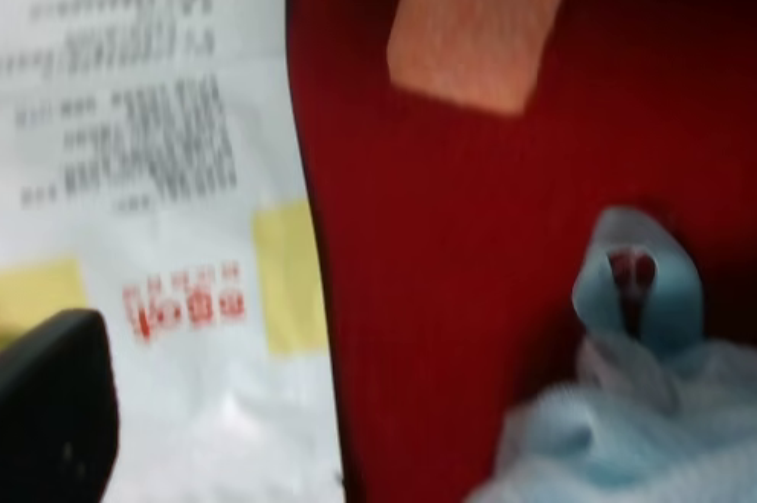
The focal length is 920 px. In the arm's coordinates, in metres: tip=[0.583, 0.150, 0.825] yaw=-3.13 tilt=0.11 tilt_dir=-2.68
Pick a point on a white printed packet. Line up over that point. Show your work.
White printed packet: pixel (128, 179)
Going straight down, the gripper lands at: (416, 127)
Error right in the image ≈ -0.062 m
Error up in the image ≈ -0.004 m
Image right, in the arm's axes = (cos(yaw), sin(yaw)) = (cos(-3.13), sin(-3.13)) = (-1.000, -0.012)
Image up, in the arm's axes = (-sin(yaw), cos(yaw)) = (0.012, -1.000)
Move = error right * image right + error up * image up = -0.062 * (-1.000, -0.012) + (-0.004) * (0.012, -1.000) = (0.062, 0.005) m
Goal = tip + move = (0.583, 0.150) + (0.062, 0.005) = (0.645, 0.155) m
Distance to move = sqrt(0.062^2 + 0.005^2) = 0.062 m
Lined up already (within 0.02 m)? 0.062 >= 0.02, so no
